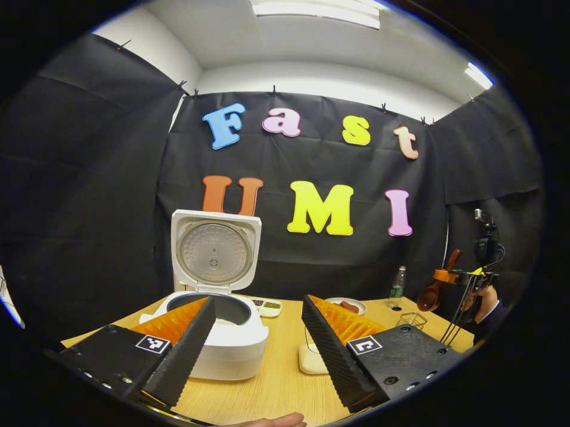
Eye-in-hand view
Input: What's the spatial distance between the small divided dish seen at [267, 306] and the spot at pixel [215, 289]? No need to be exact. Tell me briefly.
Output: About 295 millimeters.
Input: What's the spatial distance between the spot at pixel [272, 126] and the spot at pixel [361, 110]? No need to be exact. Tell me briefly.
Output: About 610 millimeters.
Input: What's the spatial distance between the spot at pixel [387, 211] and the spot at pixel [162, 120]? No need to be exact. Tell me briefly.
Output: About 1375 millimeters.
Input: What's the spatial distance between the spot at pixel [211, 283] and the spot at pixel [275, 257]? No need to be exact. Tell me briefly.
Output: About 452 millimeters.
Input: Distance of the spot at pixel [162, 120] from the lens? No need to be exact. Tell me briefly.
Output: 797 millimeters or so.
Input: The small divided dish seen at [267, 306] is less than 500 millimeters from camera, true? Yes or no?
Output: no
